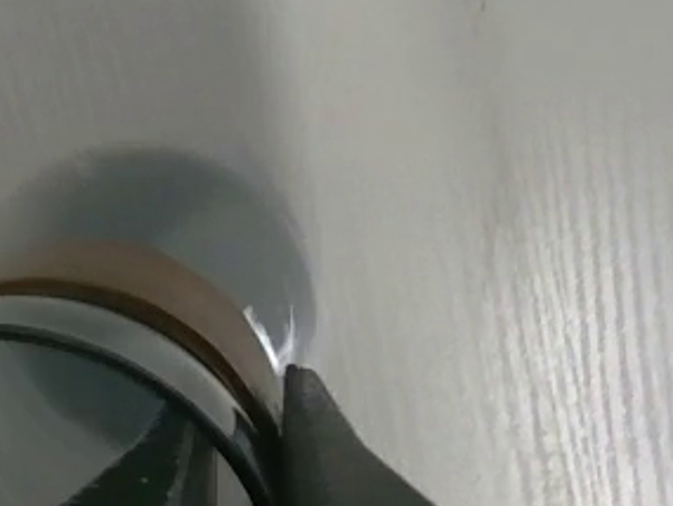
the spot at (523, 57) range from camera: 23 centimetres
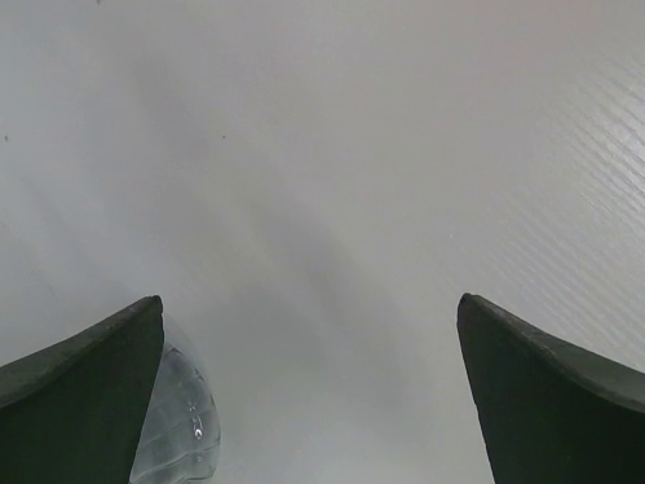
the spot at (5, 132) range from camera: 31 centimetres
